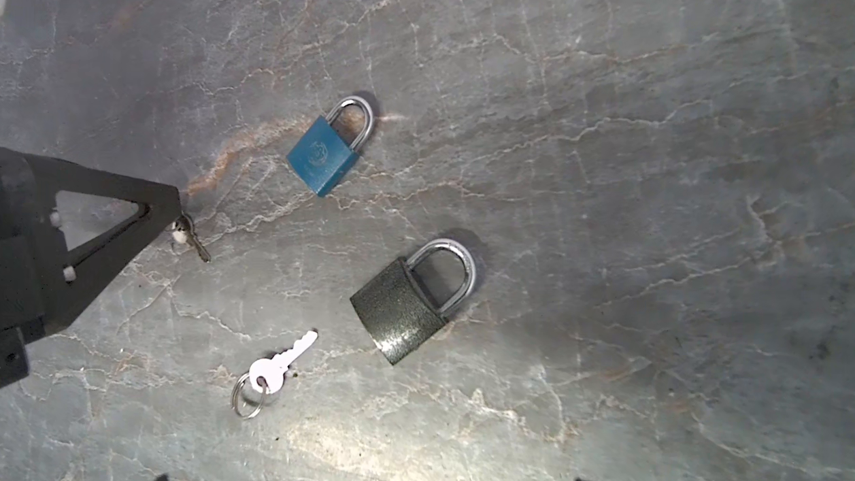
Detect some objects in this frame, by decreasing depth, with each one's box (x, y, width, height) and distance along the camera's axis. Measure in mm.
1. silver key: [248, 330, 70, 65], 216 mm
2. blue padlock: [287, 96, 88, 101], 201 mm
3. black padlock: [350, 238, 127, 127], 183 mm

